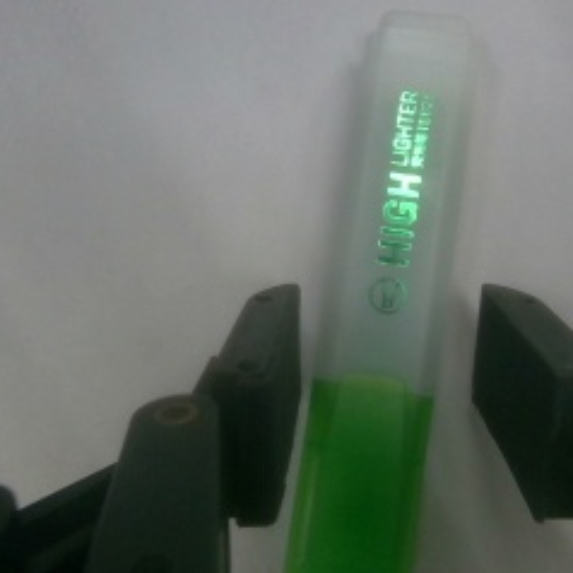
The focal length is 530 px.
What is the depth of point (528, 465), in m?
0.076
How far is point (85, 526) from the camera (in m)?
0.061
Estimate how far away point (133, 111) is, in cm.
12.7
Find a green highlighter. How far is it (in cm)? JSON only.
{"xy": [374, 374], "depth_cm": 10.0}
